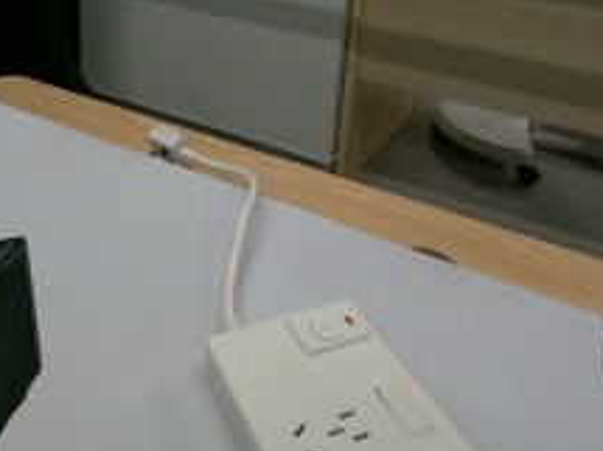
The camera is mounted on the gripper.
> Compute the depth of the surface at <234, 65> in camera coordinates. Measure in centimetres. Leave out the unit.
164.4
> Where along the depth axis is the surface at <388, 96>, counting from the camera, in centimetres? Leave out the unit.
182.2
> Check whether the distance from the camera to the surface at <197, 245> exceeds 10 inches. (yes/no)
yes
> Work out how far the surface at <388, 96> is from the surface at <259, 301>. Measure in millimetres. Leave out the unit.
1539
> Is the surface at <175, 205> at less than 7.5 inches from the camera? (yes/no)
no
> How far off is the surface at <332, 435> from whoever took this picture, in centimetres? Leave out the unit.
26.7
